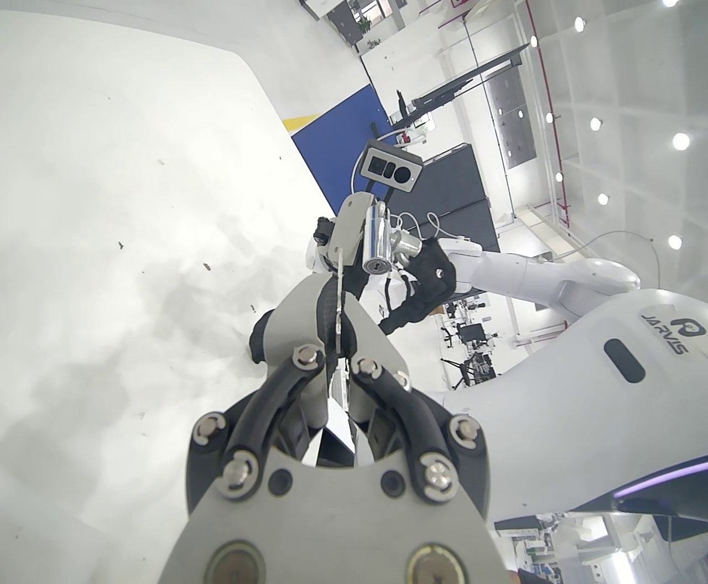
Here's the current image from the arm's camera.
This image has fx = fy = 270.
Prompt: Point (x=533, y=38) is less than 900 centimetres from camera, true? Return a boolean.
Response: True

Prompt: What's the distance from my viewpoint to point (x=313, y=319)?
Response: About 10.6 centimetres.

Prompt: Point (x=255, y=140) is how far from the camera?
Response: About 52.4 centimetres.

